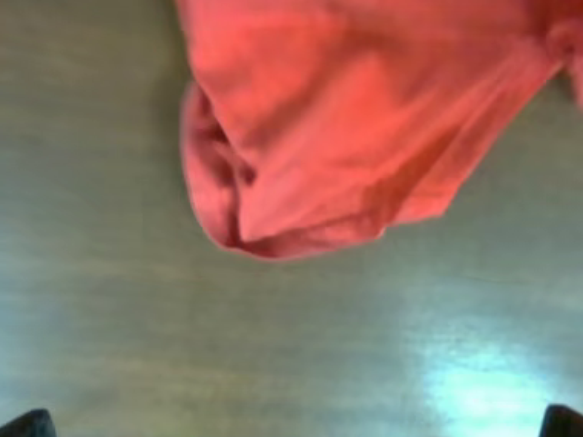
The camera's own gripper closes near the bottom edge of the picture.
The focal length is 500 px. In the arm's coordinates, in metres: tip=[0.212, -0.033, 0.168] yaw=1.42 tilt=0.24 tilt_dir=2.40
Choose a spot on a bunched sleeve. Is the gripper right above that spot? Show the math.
Bunched sleeve: pixel (330, 120)
Where the gripper would land: (255, 241)
Offset right in the image: about 0.038 m
Offset up in the image: about 0.061 m
Image right, in the arm's axes = (cos(yaw), sin(yaw)) = (cos(1.42), sin(1.42)) = (0.150, 0.989)
Image up, in the arm's axes = (-sin(yaw), cos(yaw)) = (-0.989, 0.150)
Move = offset right * image right + offset up * image up = 0.038 * (0.150, 0.989) + 0.061 * (-0.989, 0.150) = (-0.055, 0.047) m
Goal = tip + move = (0.212, -0.033) + (-0.055, 0.047) = (0.157, 0.014) m
Length of the move = sqrt((-0.055)^2 + 0.047^2) = 0.072 m
Lined up (within 0.02 m)? 0.072 >= 0.02, so no
